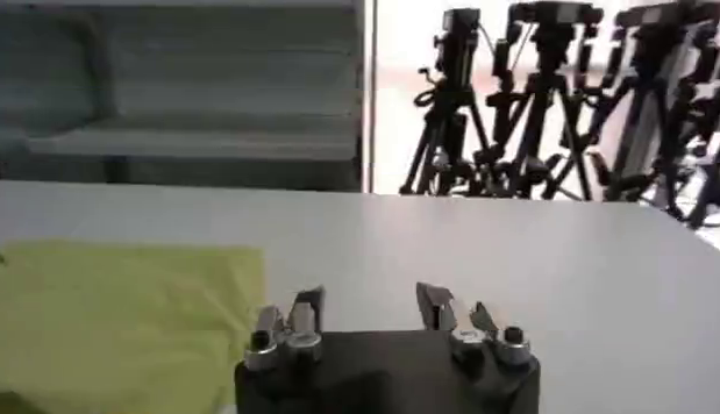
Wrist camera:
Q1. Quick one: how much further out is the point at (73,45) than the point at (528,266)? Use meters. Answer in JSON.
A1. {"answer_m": 0.791}

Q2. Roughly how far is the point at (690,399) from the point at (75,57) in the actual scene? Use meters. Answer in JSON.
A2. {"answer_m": 1.487}

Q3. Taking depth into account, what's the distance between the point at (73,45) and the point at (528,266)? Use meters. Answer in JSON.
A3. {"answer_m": 1.370}

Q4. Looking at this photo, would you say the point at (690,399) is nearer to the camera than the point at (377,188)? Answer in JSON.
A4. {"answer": true}

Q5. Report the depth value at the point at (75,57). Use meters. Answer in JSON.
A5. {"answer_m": 1.140}

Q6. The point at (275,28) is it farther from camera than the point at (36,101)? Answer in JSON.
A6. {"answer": true}

